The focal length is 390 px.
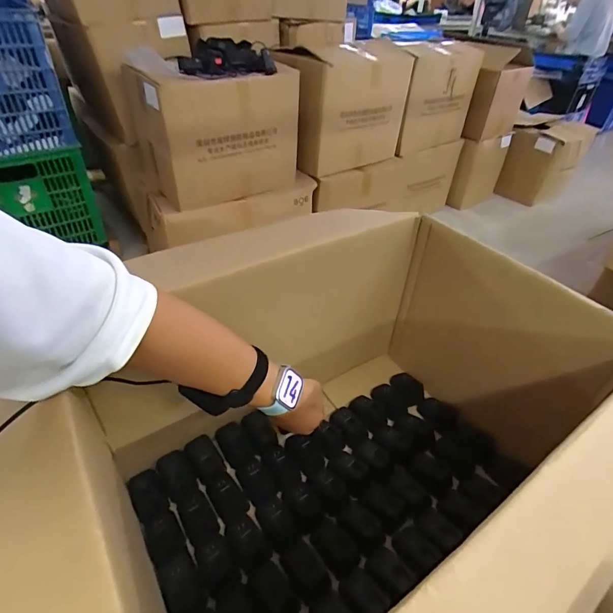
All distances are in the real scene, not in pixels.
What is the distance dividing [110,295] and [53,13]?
186.9cm

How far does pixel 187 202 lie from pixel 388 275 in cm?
91.8

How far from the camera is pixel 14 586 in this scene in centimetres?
24.7

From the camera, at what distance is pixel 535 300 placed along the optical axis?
0.534m

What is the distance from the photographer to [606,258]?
1517 mm

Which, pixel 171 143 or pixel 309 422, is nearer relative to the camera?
pixel 309 422

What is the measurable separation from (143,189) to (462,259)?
1.393 meters

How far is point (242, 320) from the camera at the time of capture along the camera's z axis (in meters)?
0.557

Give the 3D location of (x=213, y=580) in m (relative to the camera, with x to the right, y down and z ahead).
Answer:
(-0.120, 0.355, 0.508)

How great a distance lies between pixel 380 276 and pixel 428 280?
0.281 ft

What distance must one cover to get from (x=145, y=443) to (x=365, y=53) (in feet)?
5.136

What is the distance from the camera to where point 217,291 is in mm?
494

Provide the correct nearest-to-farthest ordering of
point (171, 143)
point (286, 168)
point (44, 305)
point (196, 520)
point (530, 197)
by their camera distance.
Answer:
point (44, 305) → point (196, 520) → point (171, 143) → point (286, 168) → point (530, 197)

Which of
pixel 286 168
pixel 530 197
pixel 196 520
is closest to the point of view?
pixel 196 520

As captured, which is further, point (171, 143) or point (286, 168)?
point (286, 168)

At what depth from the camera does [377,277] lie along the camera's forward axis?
0.669m

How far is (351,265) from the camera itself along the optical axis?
60.5 centimetres

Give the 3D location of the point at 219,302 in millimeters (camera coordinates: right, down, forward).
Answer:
(-113, -5, 509)

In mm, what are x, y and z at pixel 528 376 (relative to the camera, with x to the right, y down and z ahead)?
(326, 103, 575)

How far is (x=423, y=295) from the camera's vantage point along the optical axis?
27.58 inches

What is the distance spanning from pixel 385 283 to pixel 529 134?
194.6cm

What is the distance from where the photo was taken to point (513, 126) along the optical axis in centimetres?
206.8

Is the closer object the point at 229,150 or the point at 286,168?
the point at 229,150
